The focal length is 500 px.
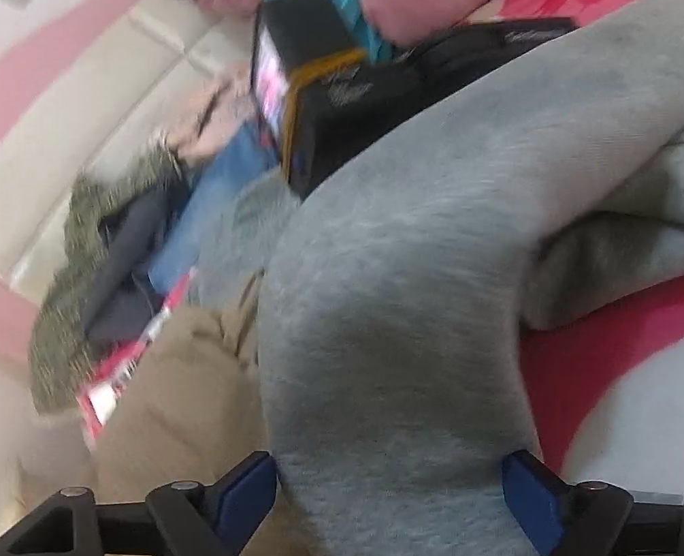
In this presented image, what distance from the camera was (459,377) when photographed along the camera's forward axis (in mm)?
119

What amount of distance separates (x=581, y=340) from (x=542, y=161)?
0.270ft

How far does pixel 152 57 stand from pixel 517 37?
42.07 inches

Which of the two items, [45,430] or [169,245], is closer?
[169,245]

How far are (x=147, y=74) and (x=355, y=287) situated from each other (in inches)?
43.85

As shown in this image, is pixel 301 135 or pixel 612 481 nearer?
pixel 612 481

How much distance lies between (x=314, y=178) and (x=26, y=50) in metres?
1.084

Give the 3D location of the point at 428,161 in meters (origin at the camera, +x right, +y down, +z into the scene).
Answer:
(0.022, -0.031, 0.132)

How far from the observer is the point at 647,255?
15.2 centimetres

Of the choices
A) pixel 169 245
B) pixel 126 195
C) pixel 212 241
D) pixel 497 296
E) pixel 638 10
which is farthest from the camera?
pixel 126 195

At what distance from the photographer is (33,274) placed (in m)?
0.848

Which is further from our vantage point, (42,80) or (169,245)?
(42,80)

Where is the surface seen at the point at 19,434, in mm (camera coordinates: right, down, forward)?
(-672, 292, 854)

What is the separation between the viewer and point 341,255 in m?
0.119

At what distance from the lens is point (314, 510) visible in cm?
12.8

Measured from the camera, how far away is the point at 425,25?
51.9cm

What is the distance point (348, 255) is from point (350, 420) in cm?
4.3

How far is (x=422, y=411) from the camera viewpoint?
124mm

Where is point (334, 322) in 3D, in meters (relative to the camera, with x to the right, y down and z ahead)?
(-0.002, 0.011, 0.120)

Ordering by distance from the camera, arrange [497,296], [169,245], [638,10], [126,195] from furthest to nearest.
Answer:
[126,195] > [169,245] > [638,10] > [497,296]

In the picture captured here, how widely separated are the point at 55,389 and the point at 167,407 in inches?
24.84

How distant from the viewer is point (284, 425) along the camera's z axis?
13.2 cm

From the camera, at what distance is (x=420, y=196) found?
12.2cm
